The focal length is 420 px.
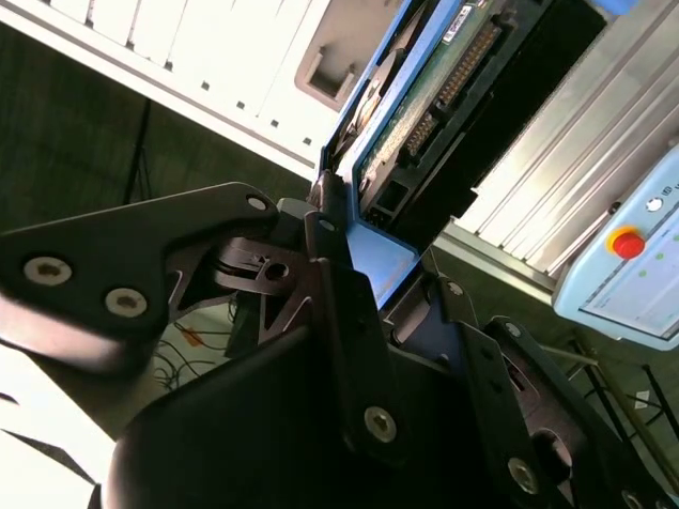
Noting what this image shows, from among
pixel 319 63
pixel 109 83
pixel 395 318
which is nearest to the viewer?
pixel 395 318

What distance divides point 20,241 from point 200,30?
16.14 inches

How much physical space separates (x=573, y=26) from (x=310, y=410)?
10.8 cm

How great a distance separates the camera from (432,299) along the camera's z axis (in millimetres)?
124

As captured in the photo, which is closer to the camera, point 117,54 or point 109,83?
point 117,54

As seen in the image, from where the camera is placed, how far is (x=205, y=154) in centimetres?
131.5

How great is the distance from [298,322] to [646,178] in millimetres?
500

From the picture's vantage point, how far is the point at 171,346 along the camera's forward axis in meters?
1.60

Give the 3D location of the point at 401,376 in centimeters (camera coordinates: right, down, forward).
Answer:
(1.3, 2.5, 8.7)

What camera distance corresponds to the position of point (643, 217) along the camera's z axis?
468mm

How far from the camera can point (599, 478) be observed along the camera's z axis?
87 mm

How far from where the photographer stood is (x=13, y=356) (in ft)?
0.21

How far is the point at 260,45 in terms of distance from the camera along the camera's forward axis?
414 mm

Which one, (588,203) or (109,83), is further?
(109,83)

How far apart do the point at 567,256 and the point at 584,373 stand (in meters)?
1.39

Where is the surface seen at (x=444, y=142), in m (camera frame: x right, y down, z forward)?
(0.030, -0.032, 0.120)

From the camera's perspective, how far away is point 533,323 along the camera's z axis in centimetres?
168.0

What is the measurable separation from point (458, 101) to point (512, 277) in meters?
0.50

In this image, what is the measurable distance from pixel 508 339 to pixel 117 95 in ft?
4.56

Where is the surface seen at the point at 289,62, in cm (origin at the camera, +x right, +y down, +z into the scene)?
(-5.0, -19.3, 42.2)

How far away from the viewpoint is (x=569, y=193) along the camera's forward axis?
0.50 meters

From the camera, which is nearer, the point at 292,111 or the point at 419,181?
the point at 419,181

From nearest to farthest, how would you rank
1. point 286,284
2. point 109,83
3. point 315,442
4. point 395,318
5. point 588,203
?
point 315,442, point 286,284, point 395,318, point 588,203, point 109,83
